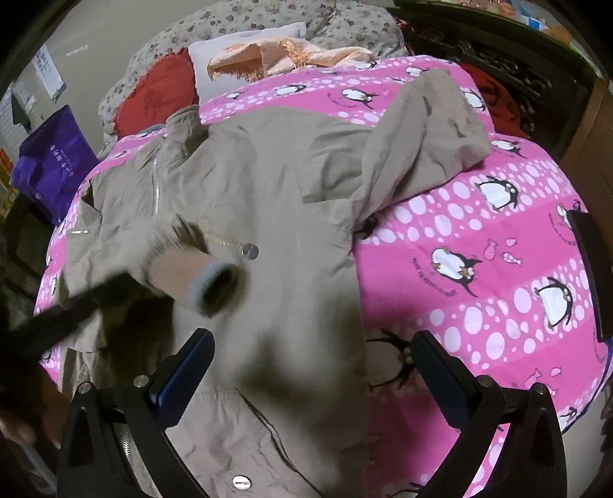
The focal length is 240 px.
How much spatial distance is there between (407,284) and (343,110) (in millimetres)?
237

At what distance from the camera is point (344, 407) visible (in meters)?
0.14

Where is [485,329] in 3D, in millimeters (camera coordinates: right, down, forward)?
(148, 57, 155)

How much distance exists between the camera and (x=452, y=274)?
190mm

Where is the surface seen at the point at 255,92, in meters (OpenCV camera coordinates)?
(-0.099, -0.304, 0.335)

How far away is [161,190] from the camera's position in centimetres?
23.6

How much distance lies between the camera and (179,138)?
0.22m

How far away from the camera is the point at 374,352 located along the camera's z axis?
172 mm

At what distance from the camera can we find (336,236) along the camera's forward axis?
0.17 m

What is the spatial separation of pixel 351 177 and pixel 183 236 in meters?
0.16

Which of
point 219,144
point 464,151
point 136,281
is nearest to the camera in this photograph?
point 136,281

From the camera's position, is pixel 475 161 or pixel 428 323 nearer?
pixel 428 323

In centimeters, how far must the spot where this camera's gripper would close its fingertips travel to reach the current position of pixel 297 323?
3.9

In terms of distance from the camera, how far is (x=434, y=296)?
0.591 ft

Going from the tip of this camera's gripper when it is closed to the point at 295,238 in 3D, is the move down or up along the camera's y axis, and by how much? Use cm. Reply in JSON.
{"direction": "up", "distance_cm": 5.6}

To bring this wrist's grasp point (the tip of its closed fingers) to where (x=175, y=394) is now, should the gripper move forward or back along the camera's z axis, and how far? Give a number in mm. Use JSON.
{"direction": "back", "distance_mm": 65}

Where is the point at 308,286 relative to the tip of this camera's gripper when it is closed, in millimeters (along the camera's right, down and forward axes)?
(-3, -19, 41)

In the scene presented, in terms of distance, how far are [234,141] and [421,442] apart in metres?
0.34

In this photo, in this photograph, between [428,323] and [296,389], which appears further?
[428,323]

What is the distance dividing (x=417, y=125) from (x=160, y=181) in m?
0.30

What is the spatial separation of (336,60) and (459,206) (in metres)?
0.53

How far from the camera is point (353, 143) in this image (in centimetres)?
22.3

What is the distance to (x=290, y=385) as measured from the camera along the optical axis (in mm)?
151

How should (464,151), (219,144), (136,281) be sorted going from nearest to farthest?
(136,281) < (464,151) < (219,144)

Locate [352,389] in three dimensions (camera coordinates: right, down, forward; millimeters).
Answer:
(29, 90, 147)

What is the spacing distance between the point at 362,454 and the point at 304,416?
0.179 feet

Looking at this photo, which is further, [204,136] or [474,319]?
[204,136]
